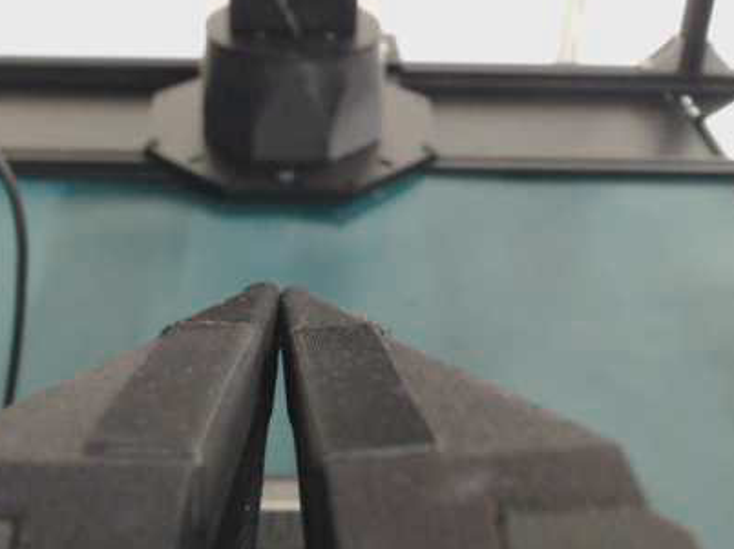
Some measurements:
[request] Please determine whether pixel (x=115, y=254) is closer to the camera than pixel (x=627, y=6). Yes or no?
[reply] Yes
[request] Guess how far pixel (x=404, y=241) is from the lens. Measure in inches. Tell me briefly.
[reply] The depth is 29.1 inches.
[request] Pixel (x=90, y=515) or pixel (x=57, y=236), farther from camera? Tell me briefly.
[reply] Probably pixel (x=57, y=236).
[request] Can you estimate how far pixel (x=37, y=312) is from pixel (x=404, y=241)? Measure in inches. Tell me briefly.
[reply] It's about 9.1 inches.
[request] Where along the depth axis is pixel (x=159, y=103), counting from the camera? Measure in inches. Tell me briefly.
[reply] About 34.0 inches.
[request] What distance is pixel (x=37, y=312) from the camera at? Measure in inches. Tell me briefly.
[reply] The camera is 25.7 inches from pixel (x=37, y=312).
[request] Let me check the distance from pixel (x=90, y=515) to pixel (x=115, y=254). Measure in inches. Tell me briefly.
[reply] Somewhere around 26.2 inches.
